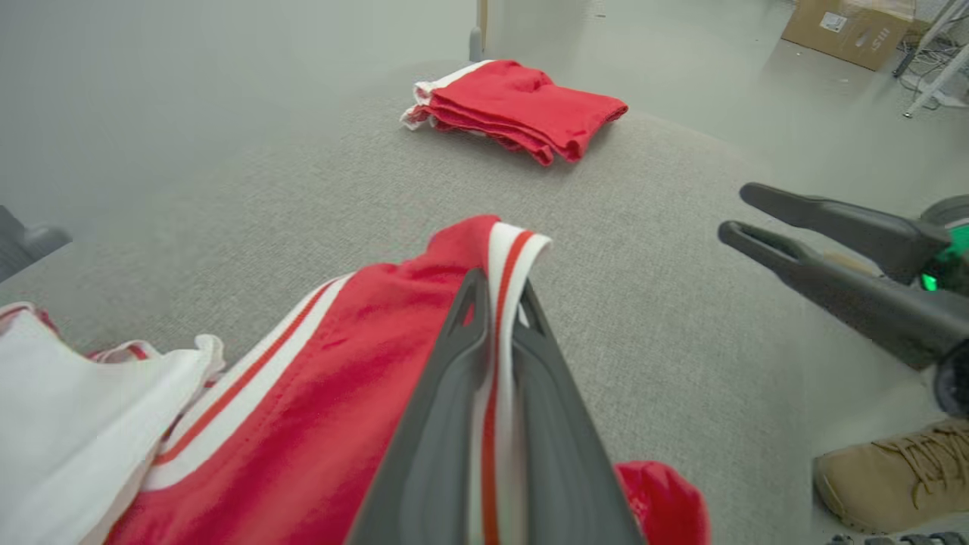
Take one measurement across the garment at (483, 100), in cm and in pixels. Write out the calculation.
Actual span ≈ 15.8 cm
Edge pixels: (417, 82), (597, 131)
Span in the image = √((597 − 417)² + (131 − 82)²) = 187 px
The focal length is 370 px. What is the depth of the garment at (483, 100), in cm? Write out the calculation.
Depth = focal length × actual span ÷ span in the image = 370 × 15.8 ÷ 187 = 31.3 cm
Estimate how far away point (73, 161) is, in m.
0.42
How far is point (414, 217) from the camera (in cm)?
26.3
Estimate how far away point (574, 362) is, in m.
0.20
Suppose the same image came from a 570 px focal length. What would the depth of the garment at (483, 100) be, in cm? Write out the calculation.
Depth = focal length × actual span ÷ span in the image = 570 × 15.8 ÷ 187 = 48.2 cm
